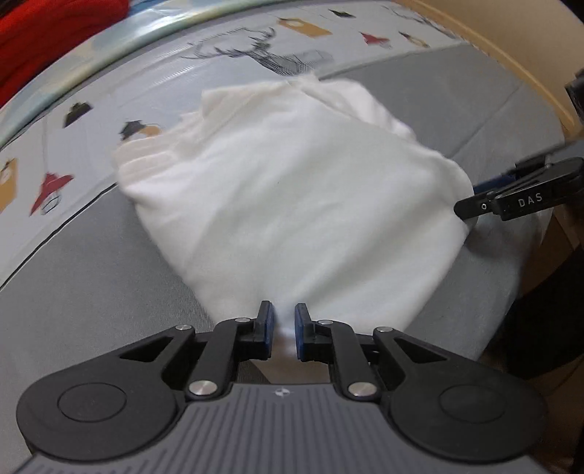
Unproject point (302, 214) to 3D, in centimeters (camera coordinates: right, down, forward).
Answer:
(1.1, -1.9, 17.8)

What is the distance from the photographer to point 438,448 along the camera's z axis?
0.118 ft

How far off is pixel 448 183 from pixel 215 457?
25.2 cm

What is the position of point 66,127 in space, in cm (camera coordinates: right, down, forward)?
(-34.5, -18.3, 29.3)

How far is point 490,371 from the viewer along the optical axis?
0.180 feet

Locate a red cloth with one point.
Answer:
(44, 44)

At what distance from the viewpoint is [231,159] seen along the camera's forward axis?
0.192m

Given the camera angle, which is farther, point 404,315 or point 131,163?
point 131,163

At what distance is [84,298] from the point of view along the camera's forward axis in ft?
0.623

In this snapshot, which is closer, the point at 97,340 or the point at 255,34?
the point at 97,340

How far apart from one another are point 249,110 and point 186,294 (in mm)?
162

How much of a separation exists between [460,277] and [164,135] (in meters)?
0.299

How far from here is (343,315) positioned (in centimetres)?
15.9

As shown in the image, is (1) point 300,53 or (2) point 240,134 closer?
(2) point 240,134

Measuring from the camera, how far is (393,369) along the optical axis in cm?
7.1

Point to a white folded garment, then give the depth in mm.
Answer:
[292,204], 180 mm

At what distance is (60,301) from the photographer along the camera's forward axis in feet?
0.612

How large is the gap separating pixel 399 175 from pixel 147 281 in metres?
0.217

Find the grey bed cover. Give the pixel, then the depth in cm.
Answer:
[91, 284], 19.5 cm

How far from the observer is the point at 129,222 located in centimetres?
22.2
